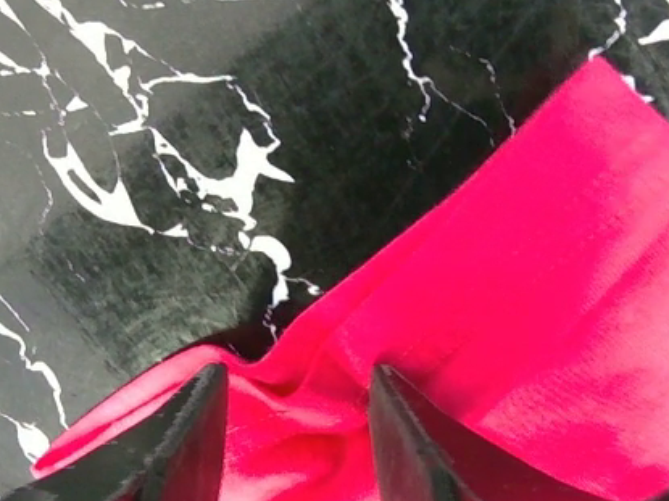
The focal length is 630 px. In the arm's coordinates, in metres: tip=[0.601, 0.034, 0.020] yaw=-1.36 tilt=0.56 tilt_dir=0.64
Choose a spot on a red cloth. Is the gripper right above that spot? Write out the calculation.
Red cloth: pixel (560, 305)
Spot straight below the gripper: (298, 373)
Offset right in the image ≈ 0.056 m
Offset up in the image ≈ 0.022 m
Image right, in the arm's axes = (cos(yaw), sin(yaw)) = (cos(-1.36), sin(-1.36)) = (0.209, -0.978)
Image up, in the arm's axes = (-sin(yaw), cos(yaw)) = (0.978, 0.209)
Move = offset right × image right + offset up × image up = 0.056 × (0.209, -0.978) + 0.022 × (0.978, 0.209) = (0.033, -0.050) m
Target = tip + move = (0.601, 0.034) + (0.033, -0.050) = (0.634, -0.016) m
Length of the move = √(0.033² + (-0.050)²) = 0.060 m
Lined up (within 0.02 m)? 0.060 ≥ 0.02, so no
